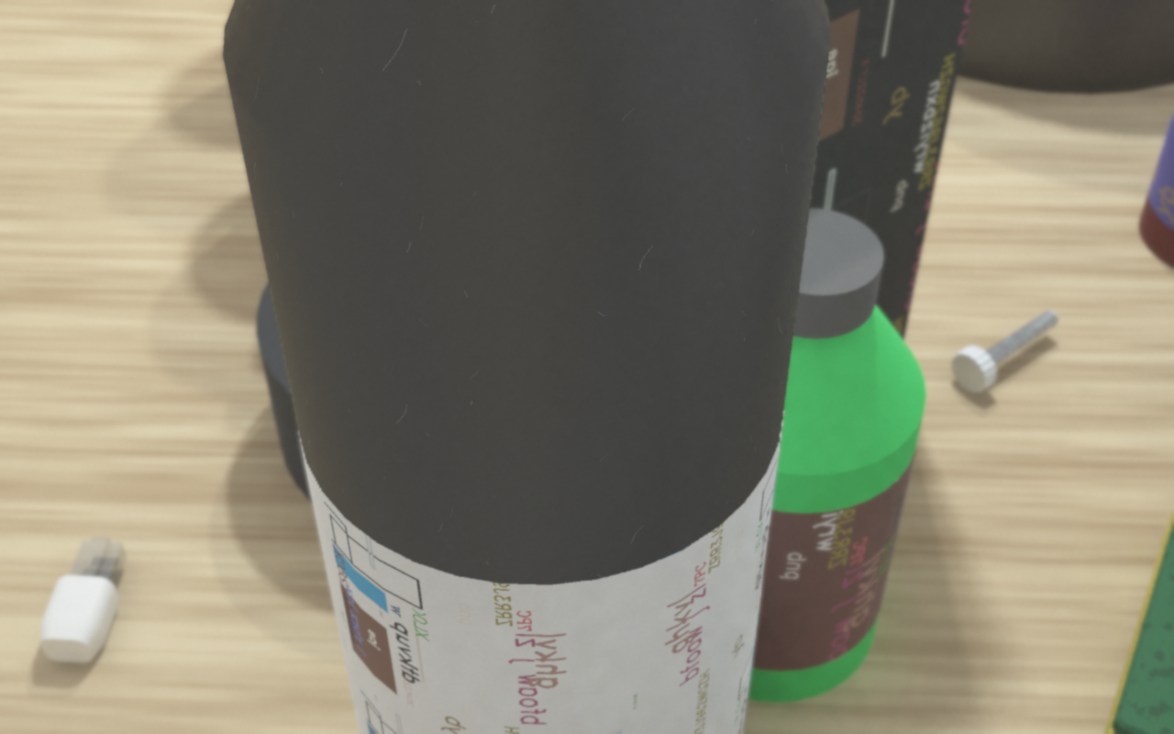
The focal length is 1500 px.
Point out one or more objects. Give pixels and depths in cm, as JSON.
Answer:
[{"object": "plug", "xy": [83, 603], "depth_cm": 41.3}]

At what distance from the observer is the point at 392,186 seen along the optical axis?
189 mm

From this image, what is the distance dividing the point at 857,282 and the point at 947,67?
4.41 inches

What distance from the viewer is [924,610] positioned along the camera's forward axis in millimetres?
427

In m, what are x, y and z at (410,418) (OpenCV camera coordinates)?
(-0.026, 0.008, 0.219)

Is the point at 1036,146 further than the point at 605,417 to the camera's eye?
Yes

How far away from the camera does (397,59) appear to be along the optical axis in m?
0.185

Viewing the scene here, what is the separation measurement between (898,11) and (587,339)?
0.691 ft

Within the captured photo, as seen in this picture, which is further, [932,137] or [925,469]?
[925,469]

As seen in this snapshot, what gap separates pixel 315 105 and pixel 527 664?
0.110 meters

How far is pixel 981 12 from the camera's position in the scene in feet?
1.955

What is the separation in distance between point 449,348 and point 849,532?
0.178m

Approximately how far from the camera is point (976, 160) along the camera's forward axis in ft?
1.900

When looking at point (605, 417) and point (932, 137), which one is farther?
point (932, 137)

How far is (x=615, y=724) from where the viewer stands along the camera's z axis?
274 millimetres

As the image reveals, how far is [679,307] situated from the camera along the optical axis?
207mm

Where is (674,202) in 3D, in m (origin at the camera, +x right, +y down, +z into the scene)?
(0.011, -0.021, 0.193)

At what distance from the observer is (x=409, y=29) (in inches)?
7.21
